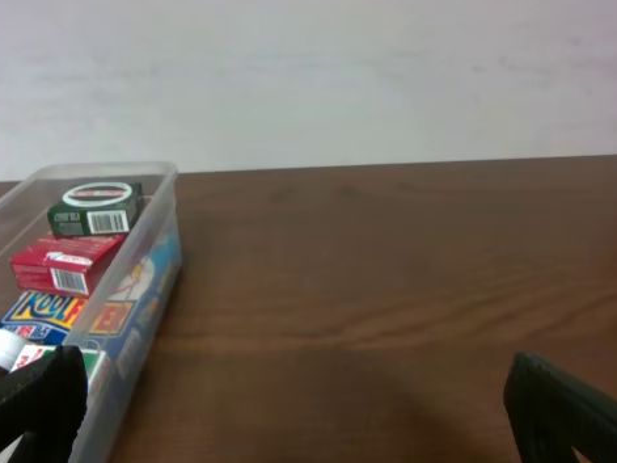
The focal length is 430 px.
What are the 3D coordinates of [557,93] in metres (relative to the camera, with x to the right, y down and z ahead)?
(0.342, -0.189, 0.589)

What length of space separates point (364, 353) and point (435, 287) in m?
0.105

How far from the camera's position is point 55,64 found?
0.511 metres

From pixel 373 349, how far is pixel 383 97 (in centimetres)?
36.9

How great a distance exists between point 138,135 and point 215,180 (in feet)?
0.388

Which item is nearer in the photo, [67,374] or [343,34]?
[67,374]

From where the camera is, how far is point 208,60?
519 mm

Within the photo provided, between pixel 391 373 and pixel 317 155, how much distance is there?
369 millimetres

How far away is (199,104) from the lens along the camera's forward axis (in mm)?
547

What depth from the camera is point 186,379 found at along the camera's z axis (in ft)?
0.985

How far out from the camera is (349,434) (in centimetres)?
26.5

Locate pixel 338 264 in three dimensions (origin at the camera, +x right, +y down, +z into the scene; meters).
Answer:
(0.029, 0.032, 0.419)

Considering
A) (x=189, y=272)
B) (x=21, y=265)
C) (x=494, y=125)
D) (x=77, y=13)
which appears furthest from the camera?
(x=494, y=125)

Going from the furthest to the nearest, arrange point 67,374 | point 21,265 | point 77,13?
point 77,13 → point 21,265 → point 67,374

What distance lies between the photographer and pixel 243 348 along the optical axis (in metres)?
0.325

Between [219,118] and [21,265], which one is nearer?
[21,265]

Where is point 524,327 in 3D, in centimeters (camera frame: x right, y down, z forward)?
(17.2, 7.6, 34.3)

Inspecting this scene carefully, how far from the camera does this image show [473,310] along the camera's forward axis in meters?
0.360

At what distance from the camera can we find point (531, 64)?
566mm

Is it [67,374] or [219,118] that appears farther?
[219,118]

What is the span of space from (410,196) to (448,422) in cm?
31.8

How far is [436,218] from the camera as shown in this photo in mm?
493
